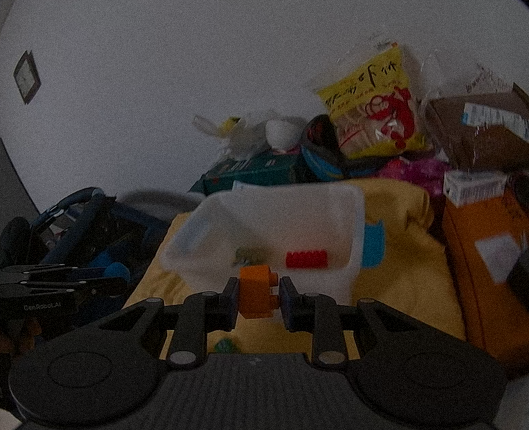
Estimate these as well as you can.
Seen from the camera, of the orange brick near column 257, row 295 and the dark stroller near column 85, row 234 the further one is the dark stroller.
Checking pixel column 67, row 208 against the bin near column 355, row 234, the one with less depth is the bin near column 355, row 234.
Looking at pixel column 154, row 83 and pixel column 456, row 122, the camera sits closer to pixel column 456, row 122.
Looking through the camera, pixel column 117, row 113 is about 824 millimeters away.
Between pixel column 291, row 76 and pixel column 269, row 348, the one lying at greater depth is pixel column 291, row 76.
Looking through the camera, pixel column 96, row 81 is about 730 millimeters away.
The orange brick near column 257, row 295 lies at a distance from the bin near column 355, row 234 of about 188 millimeters.
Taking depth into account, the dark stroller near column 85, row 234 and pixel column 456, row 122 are 908 millimeters apart.
